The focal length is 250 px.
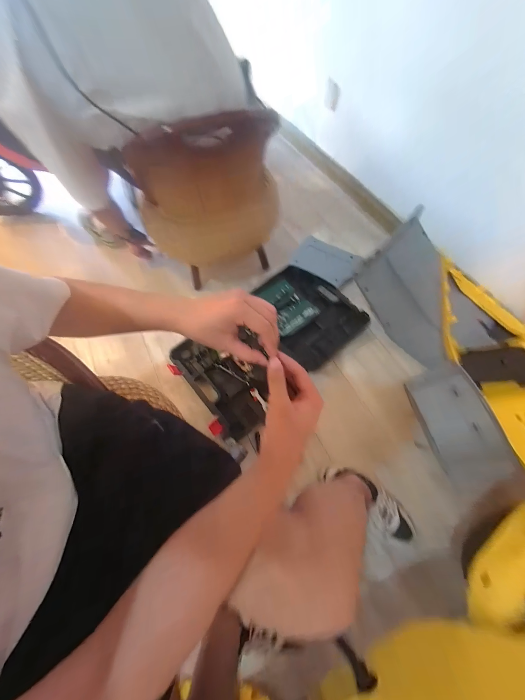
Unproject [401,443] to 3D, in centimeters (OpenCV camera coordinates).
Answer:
(45.5, 30.5, 81.3)

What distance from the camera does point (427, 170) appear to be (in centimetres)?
136.5

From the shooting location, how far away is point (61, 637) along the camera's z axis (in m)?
0.26

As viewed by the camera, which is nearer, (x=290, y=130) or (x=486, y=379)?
(x=486, y=379)

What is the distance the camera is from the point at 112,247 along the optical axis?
116.9cm

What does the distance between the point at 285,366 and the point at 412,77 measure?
1.48 meters

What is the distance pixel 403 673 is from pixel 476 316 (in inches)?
35.64

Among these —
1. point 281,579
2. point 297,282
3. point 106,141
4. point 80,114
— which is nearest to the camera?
point 281,579

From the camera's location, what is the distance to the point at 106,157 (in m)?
0.64

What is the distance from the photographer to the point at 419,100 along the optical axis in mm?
1110

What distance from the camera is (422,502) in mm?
746

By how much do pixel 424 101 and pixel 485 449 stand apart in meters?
1.46

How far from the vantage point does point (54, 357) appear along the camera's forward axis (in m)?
0.42

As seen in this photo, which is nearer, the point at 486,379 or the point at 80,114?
the point at 80,114

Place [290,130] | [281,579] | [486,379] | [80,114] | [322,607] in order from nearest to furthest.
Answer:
[322,607]
[281,579]
[80,114]
[486,379]
[290,130]

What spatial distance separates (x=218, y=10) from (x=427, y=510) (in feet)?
4.70

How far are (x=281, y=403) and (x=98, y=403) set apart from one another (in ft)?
0.99

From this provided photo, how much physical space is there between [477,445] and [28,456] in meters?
0.79

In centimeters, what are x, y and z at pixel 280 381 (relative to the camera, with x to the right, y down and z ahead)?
(2.2, 3.9, 31.0)

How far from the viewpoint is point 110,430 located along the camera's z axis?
396 mm

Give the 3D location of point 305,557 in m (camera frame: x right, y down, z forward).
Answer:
(0.054, 0.257, 0.308)

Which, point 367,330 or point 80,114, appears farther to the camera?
point 367,330

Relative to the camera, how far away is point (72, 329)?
14.11 inches
